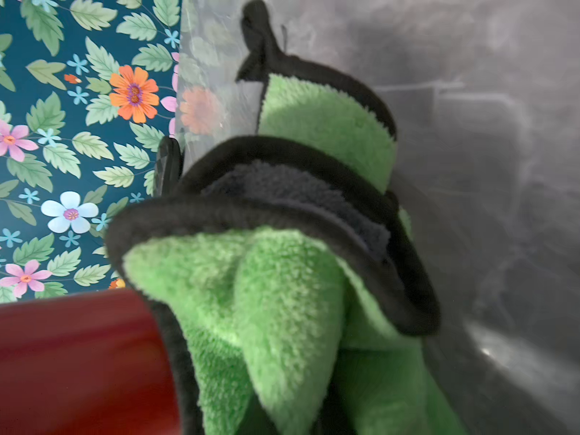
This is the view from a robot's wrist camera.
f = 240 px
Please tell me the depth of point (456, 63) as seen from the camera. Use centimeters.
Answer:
8.0 cm
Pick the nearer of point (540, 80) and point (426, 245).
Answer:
point (540, 80)
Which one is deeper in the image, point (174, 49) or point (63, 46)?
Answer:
point (174, 49)
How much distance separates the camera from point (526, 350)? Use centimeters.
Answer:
6.7 cm
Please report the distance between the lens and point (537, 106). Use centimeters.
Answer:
6.4 cm
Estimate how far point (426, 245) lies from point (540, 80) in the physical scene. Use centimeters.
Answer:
5.2 cm
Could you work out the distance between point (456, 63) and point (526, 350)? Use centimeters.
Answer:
8.3 cm
